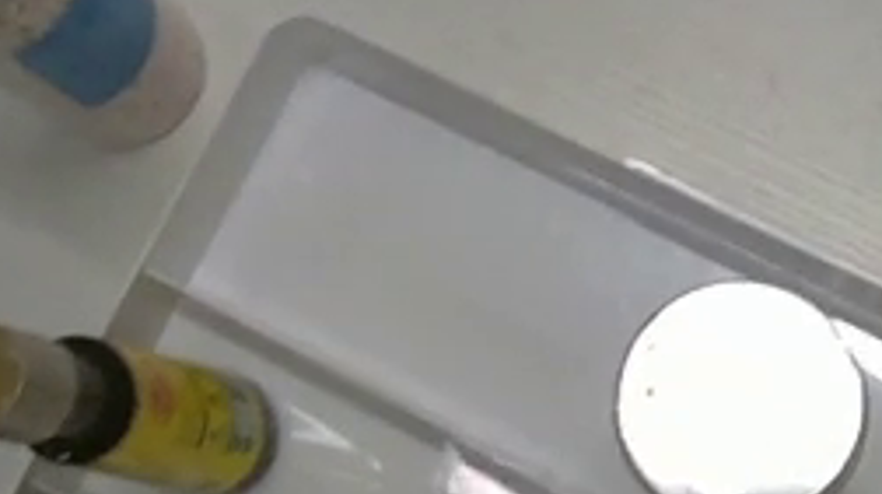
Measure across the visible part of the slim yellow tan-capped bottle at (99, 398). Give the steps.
Physical span ≈ 3.2 cm
Edges: (84, 464), (112, 348)
Span in pixels = √((112 - 84)² + (464 - 348)²) = 119 px
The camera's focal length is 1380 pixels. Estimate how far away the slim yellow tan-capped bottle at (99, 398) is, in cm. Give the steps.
Distance from the camera = focal length × physical span / span in pixels = 1380 × 3.2 / 119 = 37.1 cm
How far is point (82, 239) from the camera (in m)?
0.497
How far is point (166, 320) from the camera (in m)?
0.487
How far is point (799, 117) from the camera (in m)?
0.475
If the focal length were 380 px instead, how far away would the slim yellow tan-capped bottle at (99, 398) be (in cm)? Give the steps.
Distance from the camera = focal length × physical span / span in pixels = 380 × 3.2 / 119 = 10.2 cm
